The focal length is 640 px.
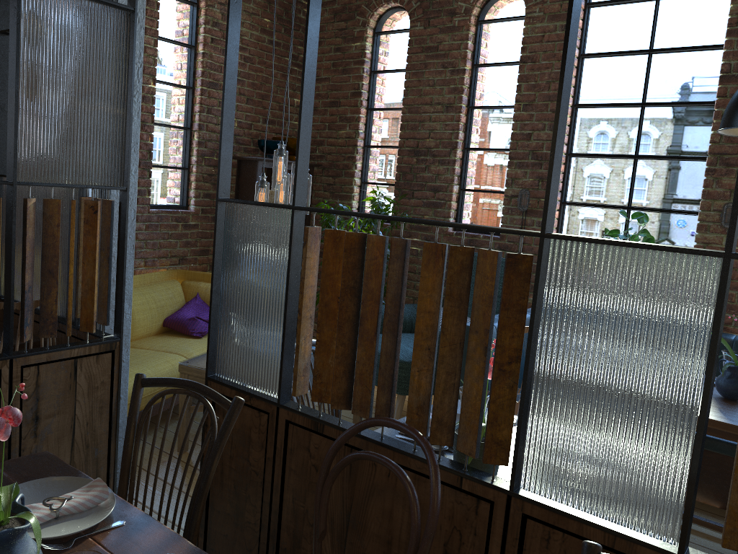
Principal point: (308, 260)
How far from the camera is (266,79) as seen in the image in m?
5.38

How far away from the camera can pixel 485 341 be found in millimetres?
1491

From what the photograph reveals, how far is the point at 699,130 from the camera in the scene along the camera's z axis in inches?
158

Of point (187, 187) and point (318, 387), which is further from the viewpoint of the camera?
point (187, 187)

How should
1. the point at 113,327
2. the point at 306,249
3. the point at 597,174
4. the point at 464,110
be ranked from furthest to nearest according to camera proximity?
the point at 464,110 > the point at 597,174 > the point at 113,327 > the point at 306,249

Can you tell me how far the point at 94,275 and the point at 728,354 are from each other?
2.84 metres

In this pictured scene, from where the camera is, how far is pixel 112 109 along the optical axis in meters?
2.36

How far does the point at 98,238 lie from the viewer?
7.78 feet

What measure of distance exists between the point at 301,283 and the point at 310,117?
0.48 m

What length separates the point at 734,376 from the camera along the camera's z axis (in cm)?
288

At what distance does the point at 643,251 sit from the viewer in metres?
1.29

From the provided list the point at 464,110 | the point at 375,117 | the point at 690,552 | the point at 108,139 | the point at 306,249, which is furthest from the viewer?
the point at 375,117

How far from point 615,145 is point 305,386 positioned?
3.42 m

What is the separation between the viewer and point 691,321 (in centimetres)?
124

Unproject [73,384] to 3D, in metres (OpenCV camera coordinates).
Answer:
(-0.88, 0.46, 2.38)

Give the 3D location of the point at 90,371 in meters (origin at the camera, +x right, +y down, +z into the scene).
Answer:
(-0.83, 0.43, 2.43)

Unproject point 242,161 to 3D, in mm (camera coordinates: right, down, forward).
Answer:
(-535, -800, 5117)

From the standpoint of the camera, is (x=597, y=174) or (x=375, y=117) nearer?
(x=597, y=174)

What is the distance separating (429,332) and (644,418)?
503 millimetres

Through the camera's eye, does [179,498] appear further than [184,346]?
No

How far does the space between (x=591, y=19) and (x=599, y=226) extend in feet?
4.70

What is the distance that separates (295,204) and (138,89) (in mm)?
1251

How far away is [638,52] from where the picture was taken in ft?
13.7
